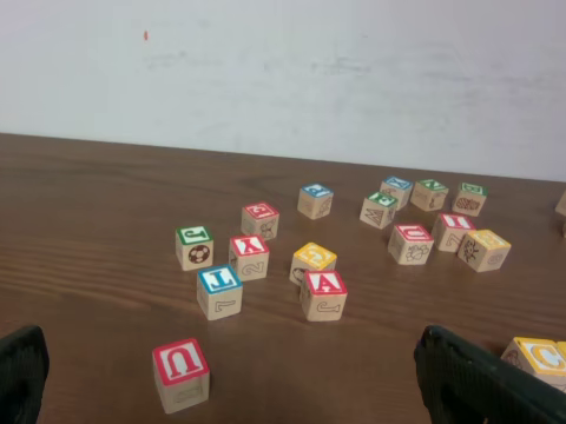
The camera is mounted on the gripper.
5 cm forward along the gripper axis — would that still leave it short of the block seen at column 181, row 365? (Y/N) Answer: Y
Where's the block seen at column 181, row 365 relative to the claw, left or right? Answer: Left
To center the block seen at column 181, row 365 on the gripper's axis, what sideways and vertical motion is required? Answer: 3.0 cm left / 12.4 cm down
